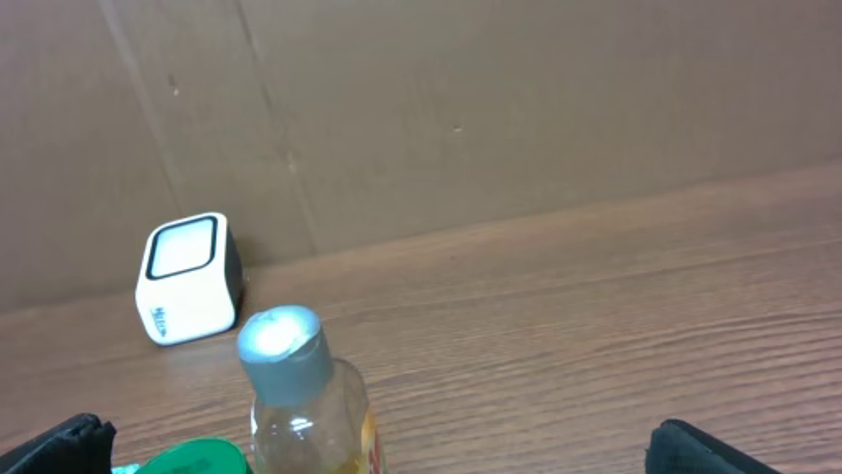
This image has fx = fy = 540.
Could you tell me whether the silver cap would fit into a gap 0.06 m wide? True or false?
true

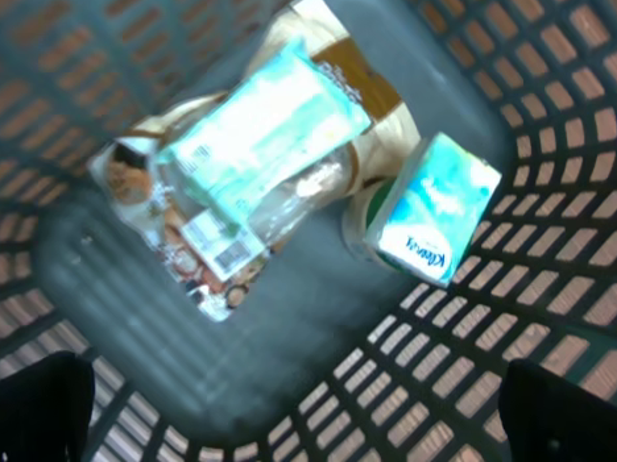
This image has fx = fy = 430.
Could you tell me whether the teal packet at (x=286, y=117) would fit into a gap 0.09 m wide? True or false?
true

